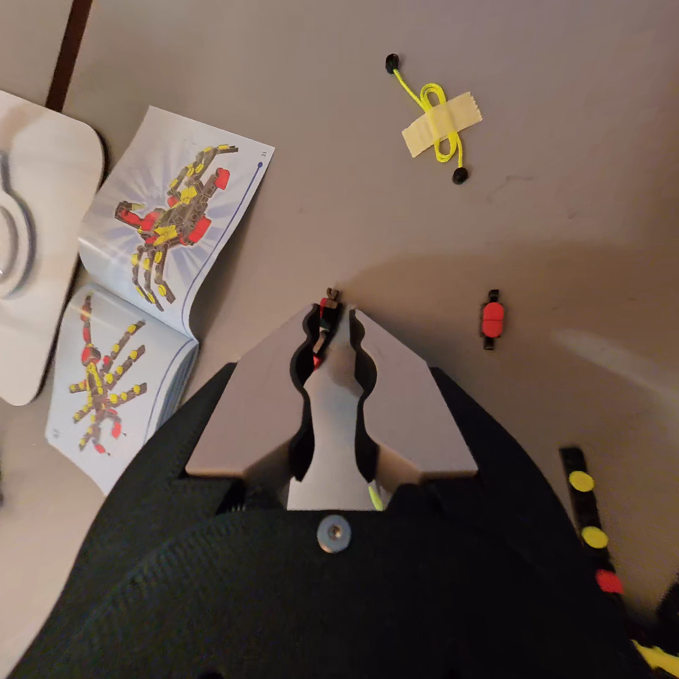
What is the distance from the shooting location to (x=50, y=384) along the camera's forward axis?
0.226 metres

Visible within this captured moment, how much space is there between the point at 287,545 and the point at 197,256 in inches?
6.36

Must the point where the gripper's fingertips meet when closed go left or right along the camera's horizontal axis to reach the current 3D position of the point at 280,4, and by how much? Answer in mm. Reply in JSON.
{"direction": "left", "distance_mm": 34}

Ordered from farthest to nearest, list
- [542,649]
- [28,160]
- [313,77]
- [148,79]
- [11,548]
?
[11,548] → [28,160] → [148,79] → [313,77] → [542,649]

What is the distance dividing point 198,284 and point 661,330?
0.724ft

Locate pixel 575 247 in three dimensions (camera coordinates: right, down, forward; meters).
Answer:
(0.105, -0.041, 0.127)

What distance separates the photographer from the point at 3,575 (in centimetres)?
24.9

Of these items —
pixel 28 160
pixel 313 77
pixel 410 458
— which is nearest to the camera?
pixel 410 458

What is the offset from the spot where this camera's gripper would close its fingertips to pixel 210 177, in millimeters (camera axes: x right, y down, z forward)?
(-79, -85, 22)

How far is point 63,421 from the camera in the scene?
215 millimetres

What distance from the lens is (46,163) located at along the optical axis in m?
0.213

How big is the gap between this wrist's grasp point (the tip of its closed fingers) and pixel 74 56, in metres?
0.278

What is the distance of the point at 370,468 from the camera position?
7.7cm

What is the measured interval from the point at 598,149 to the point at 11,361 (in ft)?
1.335

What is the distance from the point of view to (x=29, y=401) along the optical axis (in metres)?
0.228

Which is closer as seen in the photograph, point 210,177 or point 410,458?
point 410,458

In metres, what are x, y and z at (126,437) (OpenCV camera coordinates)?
(-0.144, 0.066, 0.192)

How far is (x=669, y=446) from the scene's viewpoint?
0.119 m

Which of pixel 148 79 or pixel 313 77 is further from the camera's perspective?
pixel 148 79

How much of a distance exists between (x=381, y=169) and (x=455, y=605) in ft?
0.550

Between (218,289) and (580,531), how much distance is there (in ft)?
0.734

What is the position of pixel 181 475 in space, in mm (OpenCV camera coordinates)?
(-35, 30, 63)

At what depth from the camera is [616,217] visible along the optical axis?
12.2 centimetres

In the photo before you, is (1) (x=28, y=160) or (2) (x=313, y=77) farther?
(1) (x=28, y=160)

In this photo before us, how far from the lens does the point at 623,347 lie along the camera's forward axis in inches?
4.83

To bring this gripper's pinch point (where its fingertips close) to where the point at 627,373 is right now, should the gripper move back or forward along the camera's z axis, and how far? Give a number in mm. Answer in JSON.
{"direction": "back", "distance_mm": 30}

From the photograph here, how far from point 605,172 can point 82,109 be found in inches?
12.88
